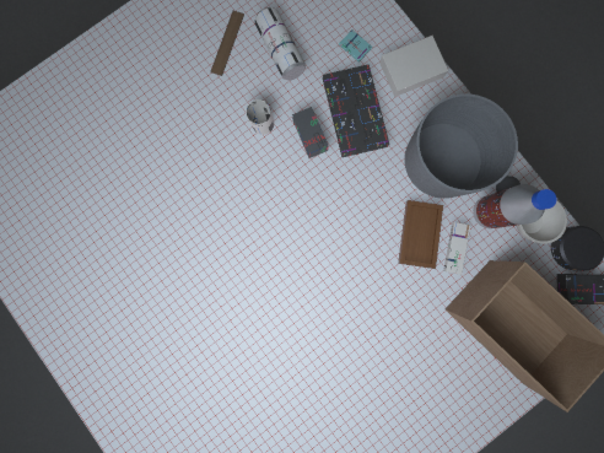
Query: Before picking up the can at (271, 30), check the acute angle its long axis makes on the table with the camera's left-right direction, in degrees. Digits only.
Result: 64
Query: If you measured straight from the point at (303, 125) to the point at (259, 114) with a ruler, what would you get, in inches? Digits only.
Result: 4.0
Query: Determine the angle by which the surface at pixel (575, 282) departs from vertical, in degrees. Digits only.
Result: 90
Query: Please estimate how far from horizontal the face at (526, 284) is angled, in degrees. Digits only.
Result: 90
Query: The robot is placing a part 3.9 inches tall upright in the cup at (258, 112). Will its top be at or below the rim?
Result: no
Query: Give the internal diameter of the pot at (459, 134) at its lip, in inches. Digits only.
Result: 6.4
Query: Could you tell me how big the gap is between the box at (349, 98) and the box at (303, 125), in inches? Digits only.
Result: 0.9
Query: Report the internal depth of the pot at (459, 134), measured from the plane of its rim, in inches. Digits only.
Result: 4.5
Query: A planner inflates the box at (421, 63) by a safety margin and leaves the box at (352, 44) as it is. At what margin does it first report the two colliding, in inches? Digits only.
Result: 1.2
